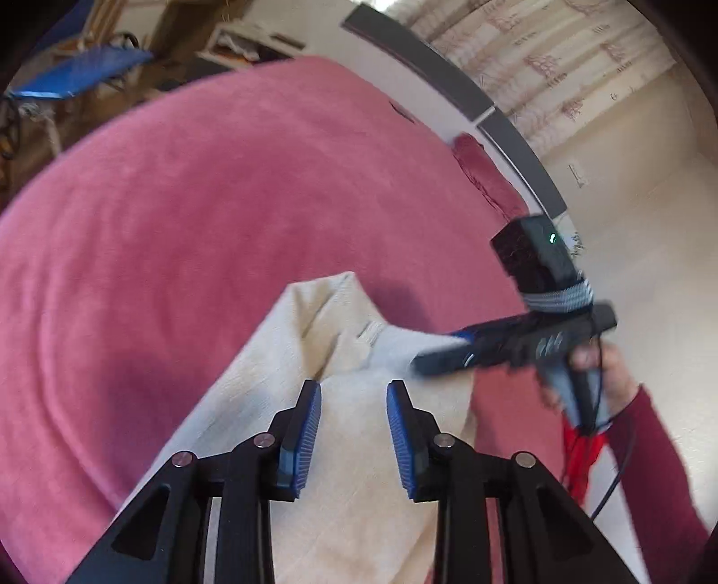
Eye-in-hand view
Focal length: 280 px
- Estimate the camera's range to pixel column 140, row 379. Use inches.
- Roughly 5.5 in.
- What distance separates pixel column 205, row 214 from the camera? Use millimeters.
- The depth is 222 mm.
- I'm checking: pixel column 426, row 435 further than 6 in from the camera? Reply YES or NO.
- NO.
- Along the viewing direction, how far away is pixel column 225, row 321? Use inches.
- Pixel column 225, row 321 sits about 7.9 in away.
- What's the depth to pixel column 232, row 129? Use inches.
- That's 11.4 in.
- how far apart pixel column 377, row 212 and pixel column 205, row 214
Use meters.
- I get 0.266 m.
